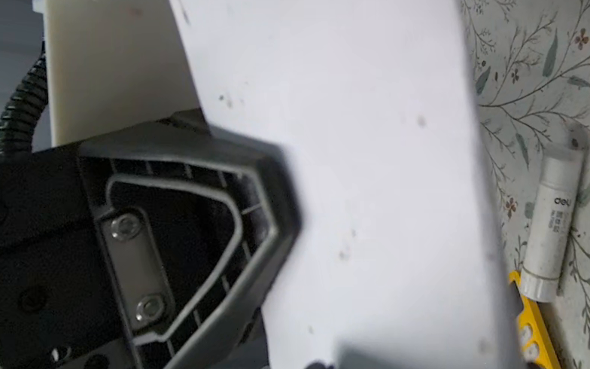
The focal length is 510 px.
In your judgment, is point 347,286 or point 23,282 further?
point 23,282

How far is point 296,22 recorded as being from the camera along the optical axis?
0.08 m

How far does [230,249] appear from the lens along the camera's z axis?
0.375 ft

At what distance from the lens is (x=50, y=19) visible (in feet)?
0.53

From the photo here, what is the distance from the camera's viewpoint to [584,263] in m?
0.30

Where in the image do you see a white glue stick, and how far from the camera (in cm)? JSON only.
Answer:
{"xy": [552, 222], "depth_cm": 30.5}

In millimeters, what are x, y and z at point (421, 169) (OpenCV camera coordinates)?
(16, -2, 62)

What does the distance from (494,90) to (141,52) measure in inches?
13.52

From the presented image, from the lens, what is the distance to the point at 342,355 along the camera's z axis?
0.316ft

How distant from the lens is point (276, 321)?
12.4 cm

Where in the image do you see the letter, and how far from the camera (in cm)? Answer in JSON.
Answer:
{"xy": [321, 11], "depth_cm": 6.9}

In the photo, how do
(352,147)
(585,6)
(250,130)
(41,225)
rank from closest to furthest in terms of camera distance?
1. (352,147)
2. (250,130)
3. (41,225)
4. (585,6)

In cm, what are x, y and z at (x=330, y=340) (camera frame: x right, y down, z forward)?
(0.8, 2.6, 9.9)

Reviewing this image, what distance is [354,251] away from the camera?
0.08 m

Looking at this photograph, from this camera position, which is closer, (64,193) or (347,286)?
(347,286)

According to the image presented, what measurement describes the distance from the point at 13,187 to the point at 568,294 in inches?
11.90

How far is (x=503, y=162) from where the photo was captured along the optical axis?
1.335ft

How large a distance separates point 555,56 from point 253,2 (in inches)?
12.71

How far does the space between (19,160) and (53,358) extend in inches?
1.96
